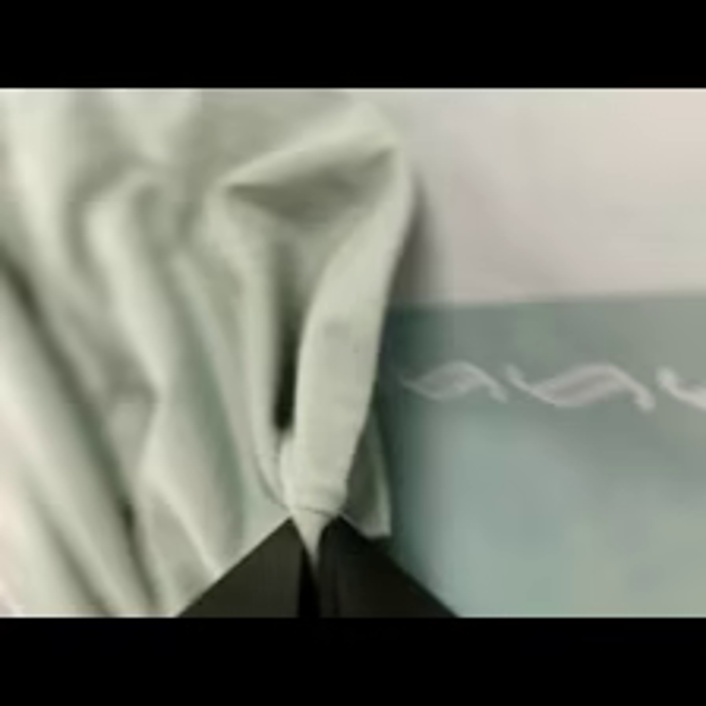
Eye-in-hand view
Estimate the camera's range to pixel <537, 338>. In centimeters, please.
The camera is 17.1 centimeters from pixel <537, 338>.

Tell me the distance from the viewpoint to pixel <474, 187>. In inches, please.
Around 6.7 inches.

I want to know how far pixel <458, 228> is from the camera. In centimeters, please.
The depth is 17.6 centimeters.

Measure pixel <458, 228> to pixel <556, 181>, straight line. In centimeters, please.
About 2.7 centimeters, straight-line.

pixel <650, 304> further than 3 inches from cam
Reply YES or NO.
YES

